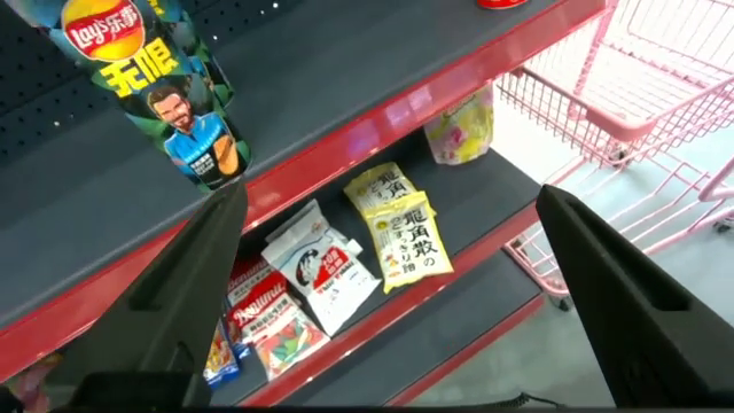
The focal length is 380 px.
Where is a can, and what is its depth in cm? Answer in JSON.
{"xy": [110, 34], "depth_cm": 25.4}
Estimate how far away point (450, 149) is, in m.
0.815
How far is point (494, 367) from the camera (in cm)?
105.6
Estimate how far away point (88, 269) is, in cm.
34.5
